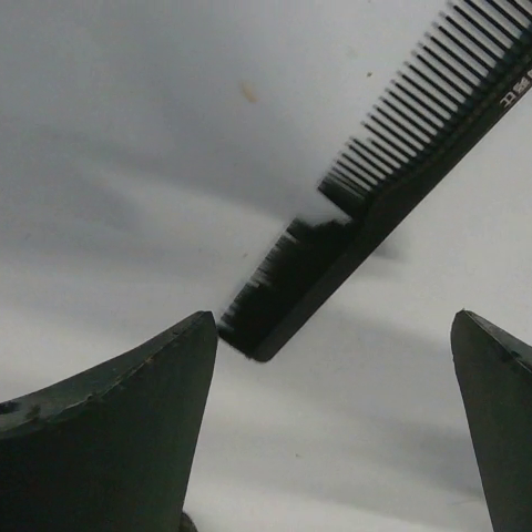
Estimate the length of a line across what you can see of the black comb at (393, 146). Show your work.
Real size ≈ 2.9 cm
Endpoints: (366, 120), (435, 186)
Size in pixels = sqrt((435 - 366)^2 + (186 - 120)^2) = 95 px
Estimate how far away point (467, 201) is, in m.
0.147
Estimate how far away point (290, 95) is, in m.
0.133
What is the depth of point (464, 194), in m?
0.146
